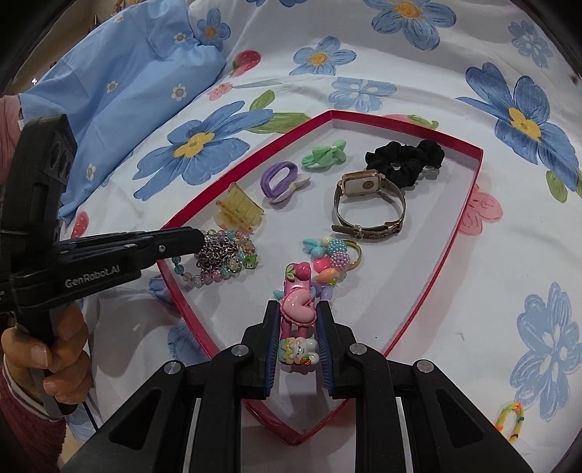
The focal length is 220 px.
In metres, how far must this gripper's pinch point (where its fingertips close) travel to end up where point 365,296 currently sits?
0.044

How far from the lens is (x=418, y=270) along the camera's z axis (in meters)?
0.135

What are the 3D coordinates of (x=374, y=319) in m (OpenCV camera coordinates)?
(0.048, 0.042, 0.125)

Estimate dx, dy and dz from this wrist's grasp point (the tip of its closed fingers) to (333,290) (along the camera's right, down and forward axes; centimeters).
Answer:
(2.3, -1.0, 1.4)

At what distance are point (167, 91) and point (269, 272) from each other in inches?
23.75

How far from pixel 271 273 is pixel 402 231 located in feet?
0.341

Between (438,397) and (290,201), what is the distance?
191mm

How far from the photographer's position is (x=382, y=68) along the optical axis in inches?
11.51

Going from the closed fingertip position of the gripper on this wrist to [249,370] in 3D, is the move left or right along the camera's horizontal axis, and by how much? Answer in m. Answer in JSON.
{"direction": "left", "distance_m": 0.018}

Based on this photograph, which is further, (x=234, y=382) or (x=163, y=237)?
(x=163, y=237)

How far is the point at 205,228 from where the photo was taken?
20.9 centimetres

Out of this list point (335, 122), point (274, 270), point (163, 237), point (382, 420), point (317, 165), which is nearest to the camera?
point (382, 420)

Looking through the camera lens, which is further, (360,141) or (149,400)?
(360,141)

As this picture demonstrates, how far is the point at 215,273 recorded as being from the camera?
0.177 m

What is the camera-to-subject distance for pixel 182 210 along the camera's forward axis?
0.676 ft

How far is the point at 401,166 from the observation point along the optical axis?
176mm

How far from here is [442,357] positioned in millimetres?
99

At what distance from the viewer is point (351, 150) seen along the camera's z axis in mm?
236

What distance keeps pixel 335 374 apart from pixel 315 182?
0.603ft

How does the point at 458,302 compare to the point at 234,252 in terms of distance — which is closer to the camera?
the point at 458,302

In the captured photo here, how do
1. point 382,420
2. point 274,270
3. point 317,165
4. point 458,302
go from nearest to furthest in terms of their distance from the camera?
point 382,420 < point 458,302 < point 274,270 < point 317,165

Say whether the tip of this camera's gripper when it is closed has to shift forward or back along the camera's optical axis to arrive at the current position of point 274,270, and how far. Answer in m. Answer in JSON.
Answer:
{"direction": "forward", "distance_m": 0.037}

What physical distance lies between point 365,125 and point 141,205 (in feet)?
1.090

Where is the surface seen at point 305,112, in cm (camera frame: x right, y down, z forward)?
(1.5, -22.3, 31.6)

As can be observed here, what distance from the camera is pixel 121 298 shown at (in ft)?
0.479

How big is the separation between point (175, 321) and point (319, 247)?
0.122m

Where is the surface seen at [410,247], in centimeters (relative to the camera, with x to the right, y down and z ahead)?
(8.2, -0.1, 14.7)
